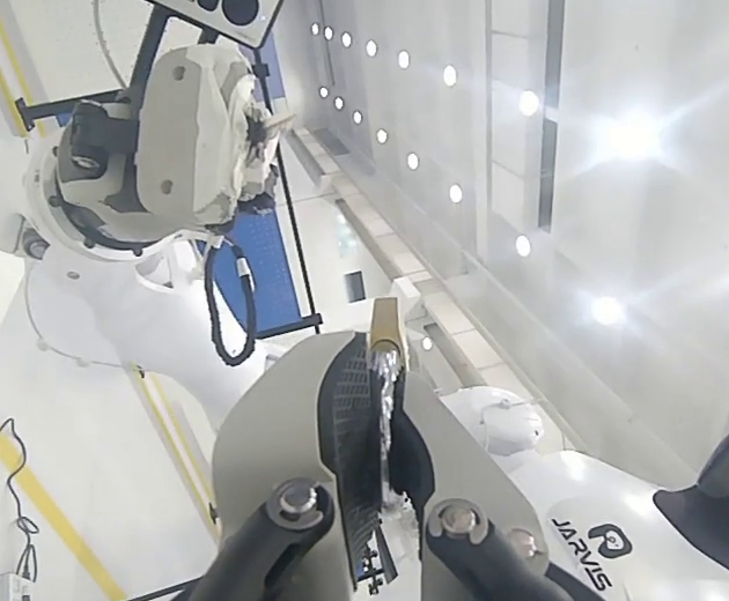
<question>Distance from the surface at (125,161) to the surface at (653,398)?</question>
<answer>Around 648.5 cm.</answer>
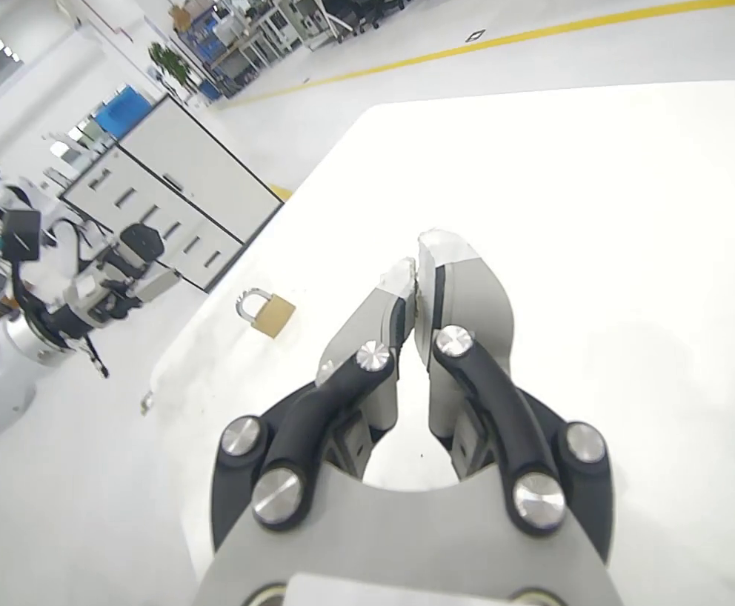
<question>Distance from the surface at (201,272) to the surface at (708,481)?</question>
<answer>Around 226.4 cm.</answer>
